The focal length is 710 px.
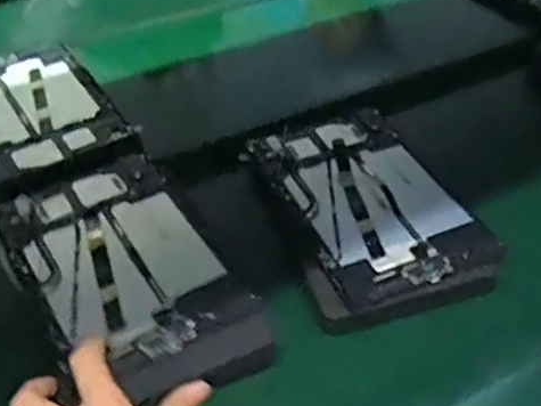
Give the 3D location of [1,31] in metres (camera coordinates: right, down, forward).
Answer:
(-0.385, -0.247, 1.042)

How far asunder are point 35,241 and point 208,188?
15.7 centimetres

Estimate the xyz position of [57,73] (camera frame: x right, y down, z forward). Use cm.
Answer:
(-24.4, -14.9, 82.9)

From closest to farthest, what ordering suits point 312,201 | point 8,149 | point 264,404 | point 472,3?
point 264,404 < point 312,201 < point 8,149 < point 472,3

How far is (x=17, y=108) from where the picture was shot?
2.548ft

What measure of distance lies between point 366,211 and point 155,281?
0.626ft

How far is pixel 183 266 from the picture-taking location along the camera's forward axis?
23.13 inches

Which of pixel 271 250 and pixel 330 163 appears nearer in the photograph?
pixel 271 250

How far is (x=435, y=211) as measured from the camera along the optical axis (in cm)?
62.4

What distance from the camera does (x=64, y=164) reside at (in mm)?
691

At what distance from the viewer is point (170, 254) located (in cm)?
60.1

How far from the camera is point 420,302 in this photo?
0.56m

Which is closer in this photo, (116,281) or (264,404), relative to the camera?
(264,404)

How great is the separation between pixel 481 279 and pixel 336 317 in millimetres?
121

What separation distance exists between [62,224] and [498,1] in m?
0.69

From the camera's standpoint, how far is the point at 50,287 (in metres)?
0.58

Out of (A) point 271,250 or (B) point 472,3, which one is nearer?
(A) point 271,250

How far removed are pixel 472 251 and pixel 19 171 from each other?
16.74 inches

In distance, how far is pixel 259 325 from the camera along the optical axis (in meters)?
0.54

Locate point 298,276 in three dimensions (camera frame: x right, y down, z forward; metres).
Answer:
(0.024, 0.060, 0.582)

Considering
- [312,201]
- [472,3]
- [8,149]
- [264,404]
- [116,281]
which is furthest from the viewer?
[472,3]

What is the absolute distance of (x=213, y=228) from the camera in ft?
2.05

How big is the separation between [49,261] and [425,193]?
334 mm
